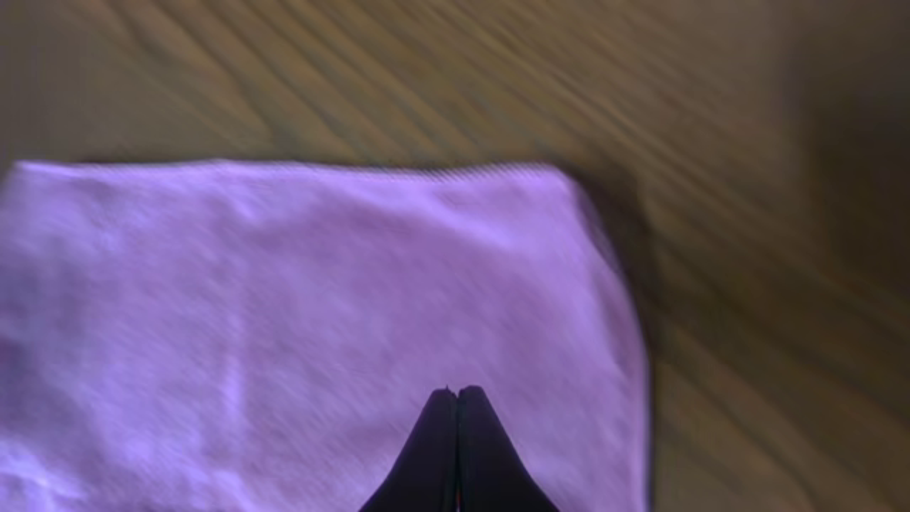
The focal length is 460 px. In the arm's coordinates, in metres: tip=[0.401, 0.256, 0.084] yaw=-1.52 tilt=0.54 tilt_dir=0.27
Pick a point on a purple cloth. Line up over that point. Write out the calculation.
Purple cloth: pixel (248, 303)
Spot straight below the gripper: (480, 362)
Error right in the image ~ -0.101 m
Error up in the image ~ 0.023 m
Image right, in the arm's axes = (cos(yaw), sin(yaw)) = (cos(-1.52), sin(-1.52)) = (0.051, -0.999)
Image up, in the arm's axes = (-sin(yaw), cos(yaw)) = (0.999, 0.051)
Move = error right * image right + error up * image up = -0.101 * (0.051, -0.999) + 0.023 * (0.999, 0.051) = (0.018, 0.102) m
New position = tip + move = (0.401, 0.256) + (0.018, 0.102) = (0.419, 0.358) m
Distance to move = sqrt(0.018**2 + 0.102**2) = 0.104 m
Already lined up (within 0.02 m)? 0.104 >= 0.02, so no
